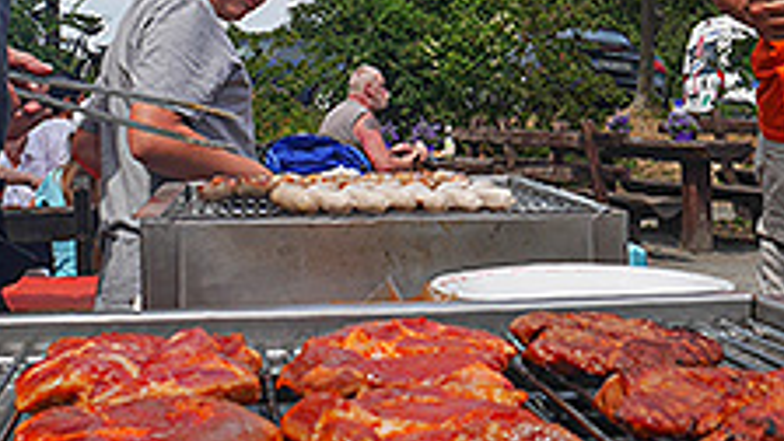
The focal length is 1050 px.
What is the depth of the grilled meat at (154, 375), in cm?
150.4
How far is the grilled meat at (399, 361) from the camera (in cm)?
156.2
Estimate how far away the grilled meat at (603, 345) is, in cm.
162.1
